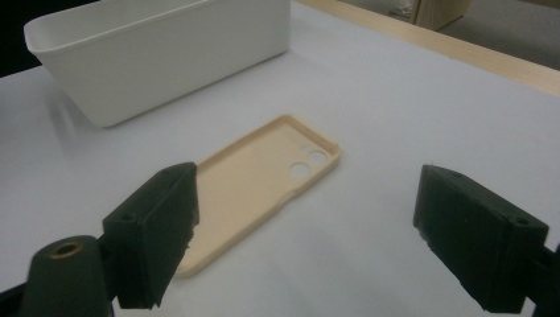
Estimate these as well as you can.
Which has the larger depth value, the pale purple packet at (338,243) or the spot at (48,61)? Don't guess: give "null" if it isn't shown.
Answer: null
Not the pixel distance, the real one: how far is the bin at (164,49) from the spot at (128,258) in mm? Don't guess: give "null" if it isn't shown.
Answer: 272
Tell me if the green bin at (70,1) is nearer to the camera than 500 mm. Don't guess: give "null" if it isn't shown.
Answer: null
